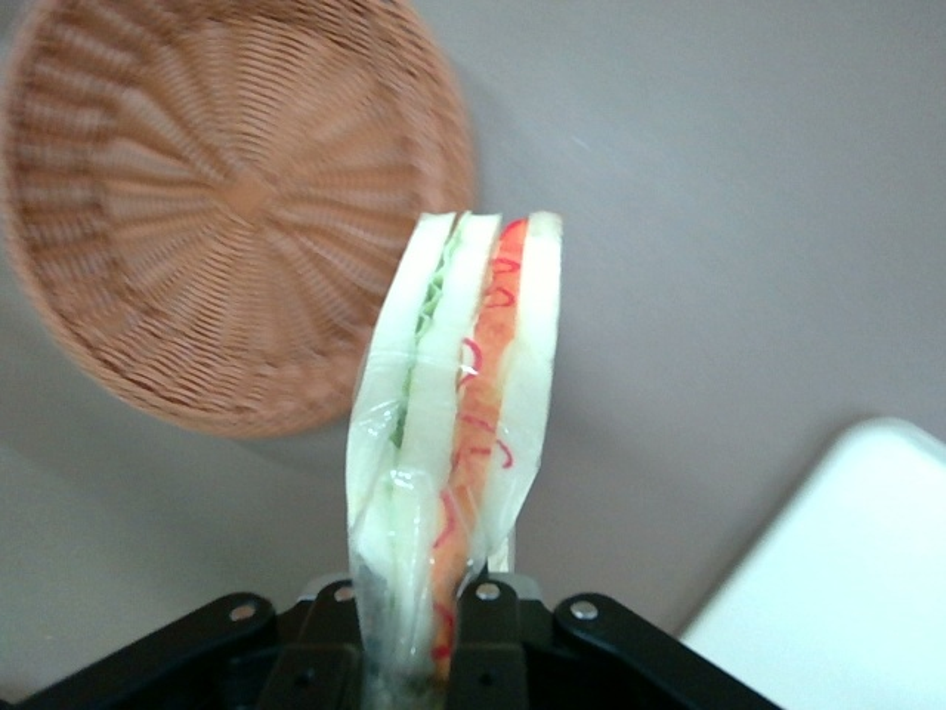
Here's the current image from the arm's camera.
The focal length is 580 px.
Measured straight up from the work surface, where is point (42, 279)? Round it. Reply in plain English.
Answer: Point (42, 279) is 5 cm above the work surface.
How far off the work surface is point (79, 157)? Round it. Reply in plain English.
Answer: Relative to the work surface, the height of point (79, 157) is 2 cm.
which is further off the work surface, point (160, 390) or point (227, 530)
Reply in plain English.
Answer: Of point (160, 390) and point (227, 530), point (160, 390) is higher.
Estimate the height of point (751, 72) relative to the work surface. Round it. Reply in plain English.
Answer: Relative to the work surface, the height of point (751, 72) is 0 cm.
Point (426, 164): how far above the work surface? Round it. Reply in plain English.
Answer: Relative to the work surface, the height of point (426, 164) is 3 cm.
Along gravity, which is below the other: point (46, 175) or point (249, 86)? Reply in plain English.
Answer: The one that's lower is point (249, 86).
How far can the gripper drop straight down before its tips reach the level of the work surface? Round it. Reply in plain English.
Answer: The fingertips are 23 cm off the work surface.
